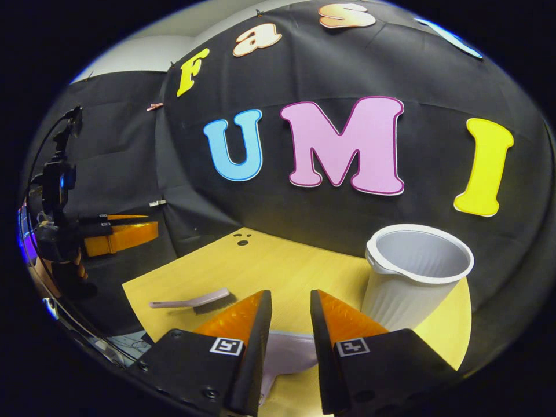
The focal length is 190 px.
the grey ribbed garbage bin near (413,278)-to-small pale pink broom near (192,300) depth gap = 21 centimeters
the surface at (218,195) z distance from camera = 96 centimeters
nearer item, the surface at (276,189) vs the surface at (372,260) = the surface at (372,260)
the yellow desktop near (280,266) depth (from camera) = 67 centimeters
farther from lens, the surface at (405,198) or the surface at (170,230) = the surface at (170,230)
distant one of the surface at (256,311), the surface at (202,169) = the surface at (202,169)
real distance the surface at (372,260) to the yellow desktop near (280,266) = 42 centimeters
